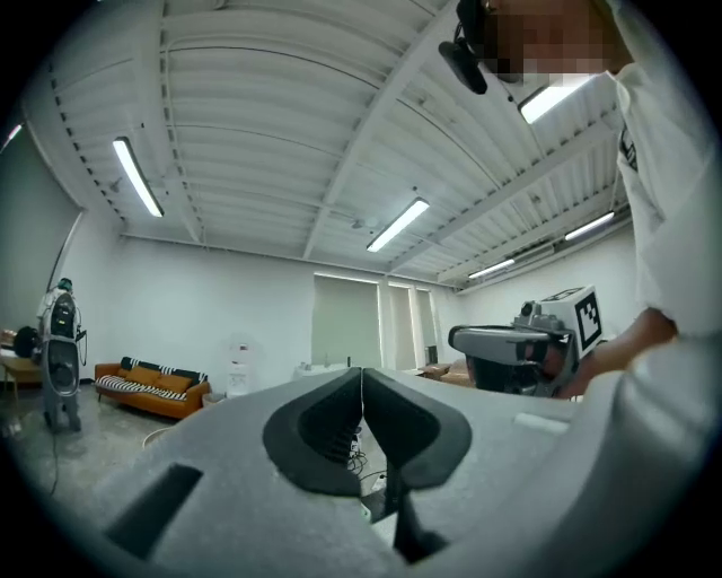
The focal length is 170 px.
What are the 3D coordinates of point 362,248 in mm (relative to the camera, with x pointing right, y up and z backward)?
(17, 703, -3281)

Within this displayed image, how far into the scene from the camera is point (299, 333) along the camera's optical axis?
289.2 centimetres

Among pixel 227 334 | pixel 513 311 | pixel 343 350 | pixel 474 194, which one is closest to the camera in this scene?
pixel 474 194

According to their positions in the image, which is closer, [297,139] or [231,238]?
[297,139]

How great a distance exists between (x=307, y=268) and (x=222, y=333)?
1.944 metres

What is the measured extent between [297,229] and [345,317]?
1.954m

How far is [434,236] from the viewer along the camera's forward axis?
282.4 centimetres

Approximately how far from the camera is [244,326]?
8.092 ft

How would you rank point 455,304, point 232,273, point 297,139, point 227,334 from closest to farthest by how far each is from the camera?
point 297,139, point 227,334, point 232,273, point 455,304

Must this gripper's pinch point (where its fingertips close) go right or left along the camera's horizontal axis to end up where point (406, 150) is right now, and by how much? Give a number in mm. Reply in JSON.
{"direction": "right", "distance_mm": 445}

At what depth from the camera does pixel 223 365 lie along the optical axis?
83.56 inches

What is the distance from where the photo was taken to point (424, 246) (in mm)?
3066

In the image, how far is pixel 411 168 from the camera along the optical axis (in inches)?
64.60

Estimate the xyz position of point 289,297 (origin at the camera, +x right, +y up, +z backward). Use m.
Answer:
(-1.335, -0.233, -2.996)

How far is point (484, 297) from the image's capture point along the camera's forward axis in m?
4.708

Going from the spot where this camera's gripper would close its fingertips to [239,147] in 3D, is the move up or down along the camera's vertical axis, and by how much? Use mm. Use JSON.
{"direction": "up", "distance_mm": 1424}

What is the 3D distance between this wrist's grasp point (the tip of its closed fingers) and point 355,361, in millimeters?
3555

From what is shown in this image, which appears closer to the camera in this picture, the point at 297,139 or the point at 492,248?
the point at 297,139

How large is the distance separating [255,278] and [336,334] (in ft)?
6.139

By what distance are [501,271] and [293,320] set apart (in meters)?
5.474

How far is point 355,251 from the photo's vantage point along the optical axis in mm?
3341

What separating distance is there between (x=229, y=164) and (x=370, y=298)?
3.496 meters

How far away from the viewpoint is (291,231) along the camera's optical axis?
2.625 m

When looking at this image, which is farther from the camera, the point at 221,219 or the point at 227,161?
the point at 221,219

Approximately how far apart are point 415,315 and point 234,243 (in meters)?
4.387

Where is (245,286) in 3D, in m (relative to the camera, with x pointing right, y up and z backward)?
(-2.047, -0.024, -2.660)

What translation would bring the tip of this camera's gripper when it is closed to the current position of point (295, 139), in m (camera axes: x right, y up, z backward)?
(-0.637, 1.425, -1.145)
